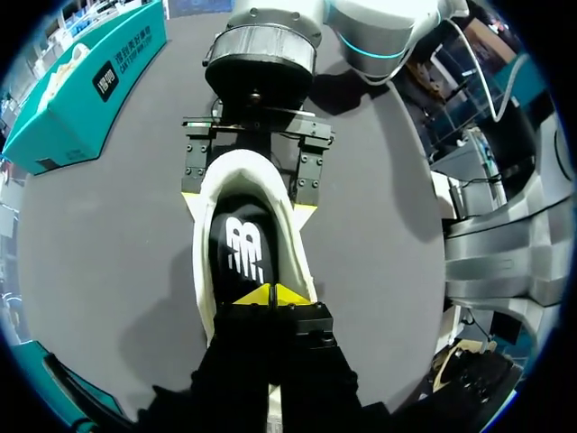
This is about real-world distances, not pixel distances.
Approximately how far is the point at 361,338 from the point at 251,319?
0.215m

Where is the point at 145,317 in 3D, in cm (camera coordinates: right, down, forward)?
(-16.1, 12.3, 16.0)

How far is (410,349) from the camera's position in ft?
0.697

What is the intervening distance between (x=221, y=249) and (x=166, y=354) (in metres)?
0.169

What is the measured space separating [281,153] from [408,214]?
22.6 cm

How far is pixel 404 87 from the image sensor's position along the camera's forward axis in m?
1.681

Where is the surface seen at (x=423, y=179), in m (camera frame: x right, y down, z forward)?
(0.279, -0.068, 0.293)

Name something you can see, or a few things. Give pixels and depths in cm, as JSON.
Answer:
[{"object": "black insole", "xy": [241, 248], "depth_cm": 14.8}]

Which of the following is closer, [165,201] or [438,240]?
[165,201]

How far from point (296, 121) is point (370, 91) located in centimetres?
32.9

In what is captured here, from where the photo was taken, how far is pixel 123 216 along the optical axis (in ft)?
0.593

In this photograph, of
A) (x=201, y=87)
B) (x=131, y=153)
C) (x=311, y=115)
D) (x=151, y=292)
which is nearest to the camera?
(x=311, y=115)

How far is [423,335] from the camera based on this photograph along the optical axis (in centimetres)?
22.3

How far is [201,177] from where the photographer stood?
0.506 feet

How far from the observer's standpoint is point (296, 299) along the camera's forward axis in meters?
0.101

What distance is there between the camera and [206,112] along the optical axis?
0.768 ft

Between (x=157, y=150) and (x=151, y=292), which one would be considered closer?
(x=151, y=292)

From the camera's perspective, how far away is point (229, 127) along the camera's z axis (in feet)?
0.478
